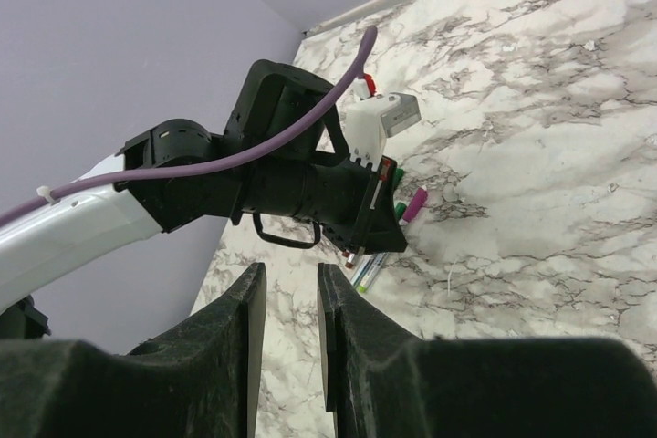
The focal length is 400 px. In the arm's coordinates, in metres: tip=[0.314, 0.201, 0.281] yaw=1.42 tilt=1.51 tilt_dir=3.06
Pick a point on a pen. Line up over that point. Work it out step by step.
Pen: at (420, 198)
Spot straight below the gripper: (555, 376)
Error right in the image: about -0.073 m
Error up in the image: about 0.207 m
Image right, in the arm's axes = (cos(yaw), sin(yaw)) = (cos(1.42), sin(1.42)) = (0.150, 0.989)
Image up, in the arm's axes = (-sin(yaw), cos(yaw)) = (-0.989, 0.150)
Move = error right * image right + error up * image up = -0.073 * (0.150, 0.989) + 0.207 * (-0.989, 0.150) = (-0.216, -0.041) m
New position = tip + move = (0.314, 0.201) + (-0.216, -0.041) = (0.098, 0.160) m
Distance to move = sqrt((-0.216)^2 + (-0.041)^2) = 0.220 m
Lined up before moving (within 0.02 m)? 0.220 >= 0.02, so no
